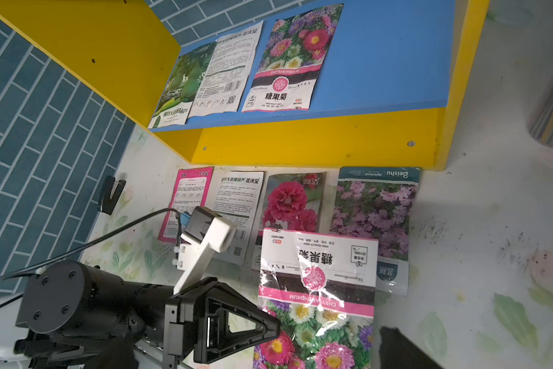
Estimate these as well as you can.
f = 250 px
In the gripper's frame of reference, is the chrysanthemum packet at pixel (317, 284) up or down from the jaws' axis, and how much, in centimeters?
Down: 8.4 cm.

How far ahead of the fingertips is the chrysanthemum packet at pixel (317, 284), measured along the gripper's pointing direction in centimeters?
11.5 cm.

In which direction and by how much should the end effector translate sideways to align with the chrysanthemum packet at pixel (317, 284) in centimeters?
Right: 6.2 cm.

